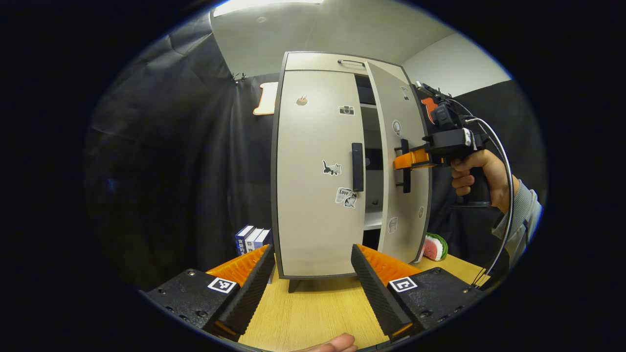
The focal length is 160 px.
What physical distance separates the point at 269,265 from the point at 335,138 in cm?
37.8

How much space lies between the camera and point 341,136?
41.2 centimetres

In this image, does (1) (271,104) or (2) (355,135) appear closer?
(2) (355,135)

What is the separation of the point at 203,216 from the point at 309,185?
0.532m

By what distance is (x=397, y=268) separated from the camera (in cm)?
8.5

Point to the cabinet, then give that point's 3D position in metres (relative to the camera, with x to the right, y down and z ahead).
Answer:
[313,161], at (0.003, -0.052, 0.411)

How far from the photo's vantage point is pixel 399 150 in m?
0.345

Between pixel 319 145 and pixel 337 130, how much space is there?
7.1 centimetres

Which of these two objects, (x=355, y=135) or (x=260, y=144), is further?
(x=260, y=144)

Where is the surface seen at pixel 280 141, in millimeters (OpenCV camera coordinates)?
(-86, -116, 407)

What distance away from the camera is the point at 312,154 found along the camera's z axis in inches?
16.16

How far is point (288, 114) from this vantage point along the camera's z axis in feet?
1.342

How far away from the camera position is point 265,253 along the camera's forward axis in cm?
12.1

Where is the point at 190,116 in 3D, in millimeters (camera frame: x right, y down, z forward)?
(-494, -288, 438)

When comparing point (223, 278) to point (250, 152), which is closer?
point (223, 278)

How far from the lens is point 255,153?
2.634 ft

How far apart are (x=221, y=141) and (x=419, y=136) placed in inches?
35.23

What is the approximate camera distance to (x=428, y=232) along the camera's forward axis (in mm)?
810
